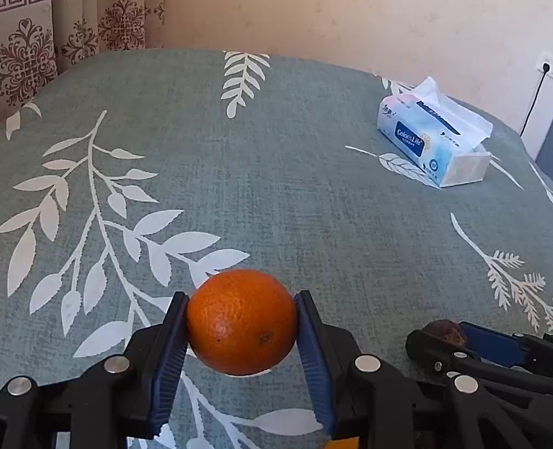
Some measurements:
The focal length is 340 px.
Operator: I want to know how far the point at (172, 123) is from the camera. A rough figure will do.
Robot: The depth is 32 cm.
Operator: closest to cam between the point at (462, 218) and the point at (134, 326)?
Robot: The point at (134, 326), by the look of it.
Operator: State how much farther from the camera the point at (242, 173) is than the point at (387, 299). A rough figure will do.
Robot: Looks like 7 cm.
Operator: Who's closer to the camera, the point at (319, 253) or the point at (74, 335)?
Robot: The point at (74, 335) is closest.
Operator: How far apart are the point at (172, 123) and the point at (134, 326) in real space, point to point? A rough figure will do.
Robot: The distance is about 22 cm.
